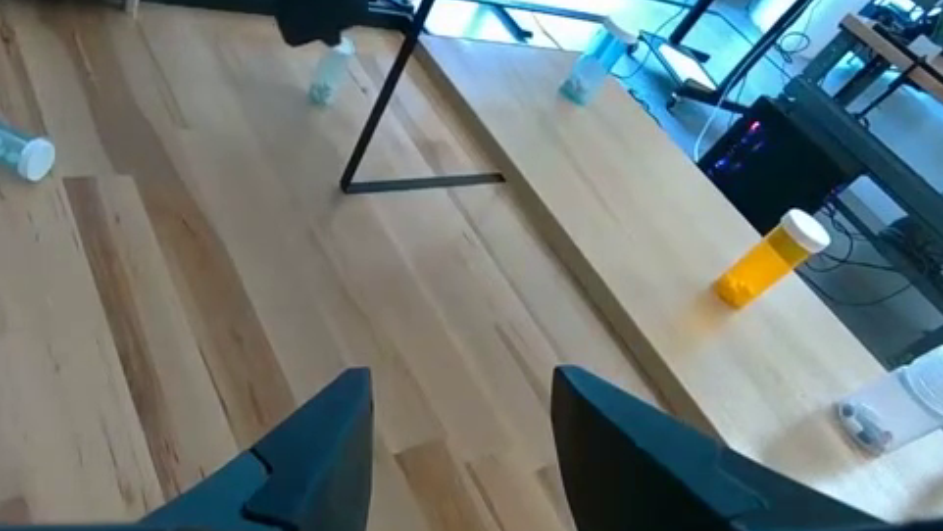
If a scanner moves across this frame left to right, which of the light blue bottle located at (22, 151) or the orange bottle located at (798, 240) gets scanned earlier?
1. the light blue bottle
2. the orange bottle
1
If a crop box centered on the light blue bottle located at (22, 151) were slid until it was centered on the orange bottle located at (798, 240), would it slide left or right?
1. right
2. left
1
